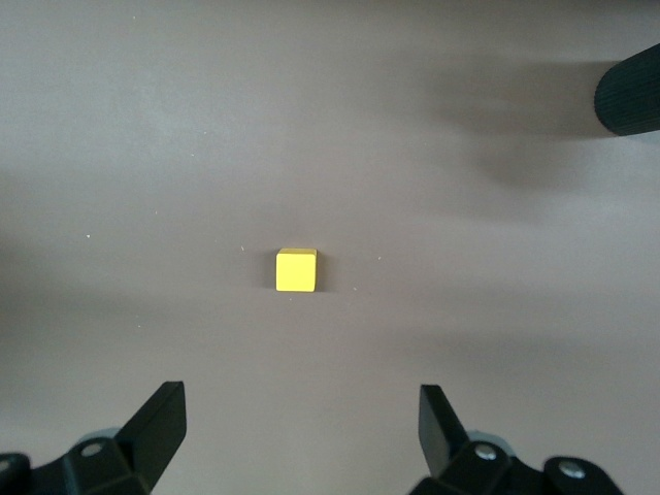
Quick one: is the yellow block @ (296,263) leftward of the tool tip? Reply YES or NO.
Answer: YES
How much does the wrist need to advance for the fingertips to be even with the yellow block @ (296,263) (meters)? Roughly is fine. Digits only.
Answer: 0.36
